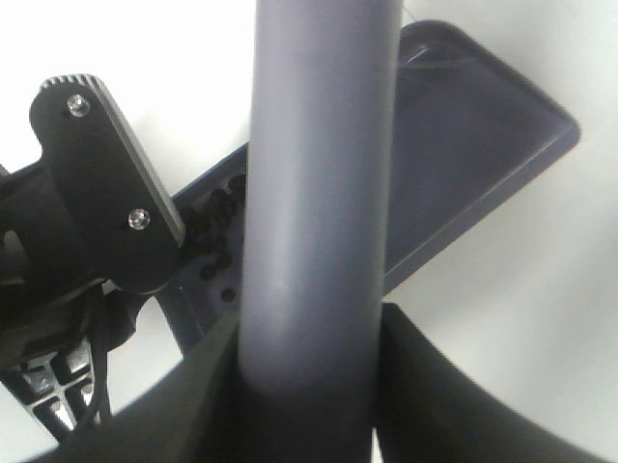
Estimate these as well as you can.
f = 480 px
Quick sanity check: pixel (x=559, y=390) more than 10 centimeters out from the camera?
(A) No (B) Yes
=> (B) Yes
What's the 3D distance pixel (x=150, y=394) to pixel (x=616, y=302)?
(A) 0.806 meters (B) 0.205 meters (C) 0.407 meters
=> (B) 0.205 meters
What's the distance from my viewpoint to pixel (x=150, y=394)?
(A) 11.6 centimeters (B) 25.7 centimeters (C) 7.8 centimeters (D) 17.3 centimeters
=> (C) 7.8 centimeters
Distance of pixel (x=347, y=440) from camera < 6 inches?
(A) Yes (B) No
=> (A) Yes
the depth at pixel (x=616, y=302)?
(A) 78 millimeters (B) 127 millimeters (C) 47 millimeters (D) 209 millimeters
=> (D) 209 millimeters
